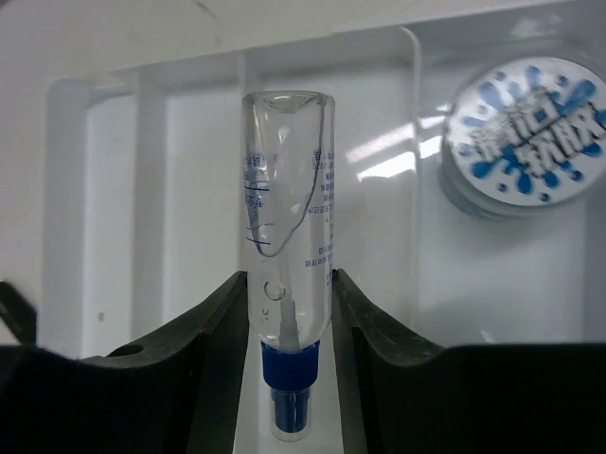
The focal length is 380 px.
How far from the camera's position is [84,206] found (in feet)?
0.986

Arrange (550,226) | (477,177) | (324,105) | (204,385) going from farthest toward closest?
(550,226) → (477,177) → (324,105) → (204,385)

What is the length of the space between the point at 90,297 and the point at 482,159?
0.977 ft

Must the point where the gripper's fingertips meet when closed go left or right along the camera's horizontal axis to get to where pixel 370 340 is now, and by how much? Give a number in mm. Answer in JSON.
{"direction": "right", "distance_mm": 19}

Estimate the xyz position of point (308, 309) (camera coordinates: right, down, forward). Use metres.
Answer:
(0.001, 0.027, 0.127)

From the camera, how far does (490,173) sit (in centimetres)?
14.6

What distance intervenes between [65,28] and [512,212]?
374 millimetres

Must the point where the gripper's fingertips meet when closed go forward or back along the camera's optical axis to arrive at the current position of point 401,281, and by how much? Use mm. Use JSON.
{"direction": "forward", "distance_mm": 72}

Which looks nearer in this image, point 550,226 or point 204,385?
point 204,385

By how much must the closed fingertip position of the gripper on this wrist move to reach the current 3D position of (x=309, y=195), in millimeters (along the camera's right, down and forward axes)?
(7, -30, -28)

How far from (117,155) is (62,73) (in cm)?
10.1

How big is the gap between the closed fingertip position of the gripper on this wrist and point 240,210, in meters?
0.118

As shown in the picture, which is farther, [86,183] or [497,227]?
[86,183]

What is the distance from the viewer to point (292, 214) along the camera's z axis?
0.399 ft

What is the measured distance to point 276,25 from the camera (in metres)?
0.254

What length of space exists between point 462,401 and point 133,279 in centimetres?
25.5

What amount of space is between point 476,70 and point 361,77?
0.217 feet

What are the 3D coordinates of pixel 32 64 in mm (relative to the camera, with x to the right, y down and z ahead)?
(-243, -147, 330)

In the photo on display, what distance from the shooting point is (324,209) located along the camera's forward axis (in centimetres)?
12.6

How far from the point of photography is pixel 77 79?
10.56 inches

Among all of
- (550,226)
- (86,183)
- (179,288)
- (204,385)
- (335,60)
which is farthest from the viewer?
(86,183)

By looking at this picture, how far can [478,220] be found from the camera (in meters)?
0.210

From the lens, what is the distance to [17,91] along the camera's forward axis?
0.335m

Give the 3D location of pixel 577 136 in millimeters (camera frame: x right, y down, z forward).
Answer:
(101, -35, 138)

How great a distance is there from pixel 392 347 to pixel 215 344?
41 mm

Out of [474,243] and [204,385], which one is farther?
[474,243]

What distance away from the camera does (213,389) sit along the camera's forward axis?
0.085 metres
